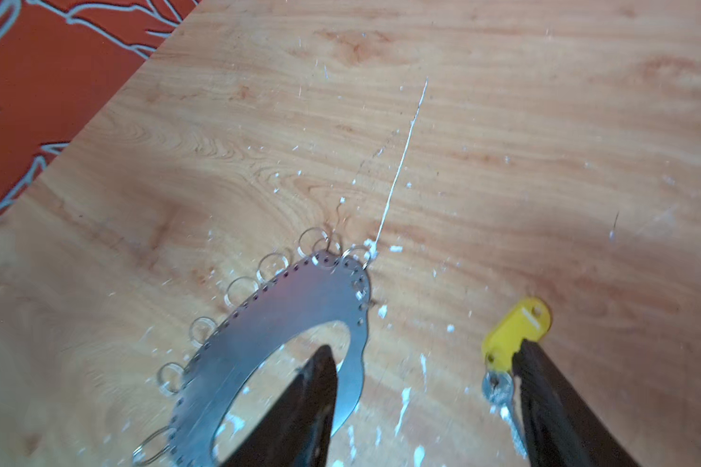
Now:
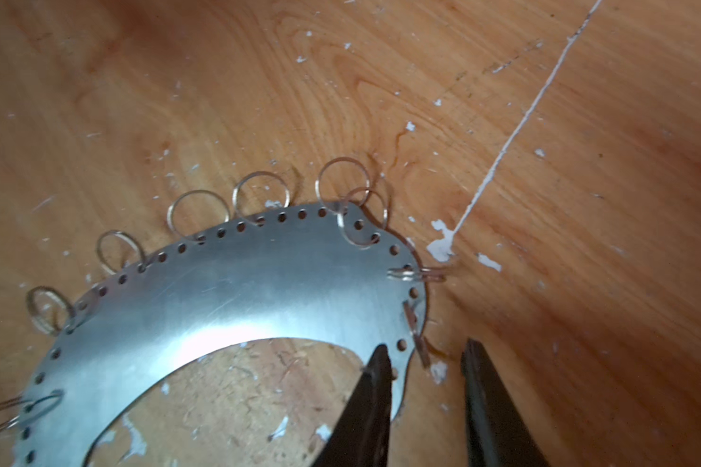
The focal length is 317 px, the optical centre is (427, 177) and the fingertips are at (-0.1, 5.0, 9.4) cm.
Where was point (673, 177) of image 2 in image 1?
[473, 168]
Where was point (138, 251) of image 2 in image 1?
[214, 326]
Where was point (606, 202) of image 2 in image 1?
[444, 194]
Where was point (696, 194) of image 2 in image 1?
[484, 171]
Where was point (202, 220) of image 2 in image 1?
[242, 296]
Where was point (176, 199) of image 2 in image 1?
[225, 293]
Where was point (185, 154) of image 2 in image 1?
[224, 268]
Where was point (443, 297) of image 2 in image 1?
[377, 275]
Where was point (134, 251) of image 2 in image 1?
[210, 328]
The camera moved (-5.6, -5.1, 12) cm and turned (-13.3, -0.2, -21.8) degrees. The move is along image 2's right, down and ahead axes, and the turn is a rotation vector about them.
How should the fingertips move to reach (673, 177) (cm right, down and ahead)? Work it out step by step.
Same point in image 1: (473, 168)
Lens distortion: small
With the camera's turn undone = (473, 168) rotated by (13.3, 0.2, 21.8) degrees = (490, 113)
Disparity in x = 490 - 673 = -183 px
Pixels from centre = 490 - 427 = 63 px
Depth = (focal length * move right - pixels from centre * move ahead) / disparity = (317 * (-5.6) - 63 * 12) / (-183) = (-1775.2 - 756) / (-183) = -2531.2 / (-183) = 13.8 cm
Right of the camera = (x - centre x) * depth / focal length = (673 - 427) * 13.8 / 317 = 10.7 cm
Down from the camera = (y - centre y) * depth / focal length = (177 - 177) * 13.8 / 317 = 0.0 cm
Offset = (right, down, depth) - fingertips = (10.7, 0.0, 13.8) - (-0.1, 5.0, 9.4) = (10.8, -5.0, 4.4) cm
If I closed now, would that point be between the fingertips? no
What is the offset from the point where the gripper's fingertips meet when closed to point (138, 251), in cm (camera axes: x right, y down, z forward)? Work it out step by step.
Same point in image 1: (214, 326)
Lens distortion: small, but non-square pixels can throw off triangulation
Estimated depth ~ 14.3 cm
Right of the camera ~ -13.0 cm
Down from the camera ~ 3.1 cm
Offset = (right, down, depth) - fingertips = (-13.0, 3.1, 14.3) - (-0.1, 5.0, 9.4) = (-12.9, -1.9, 4.9) cm
If I closed now, would that point be between the fingertips? no
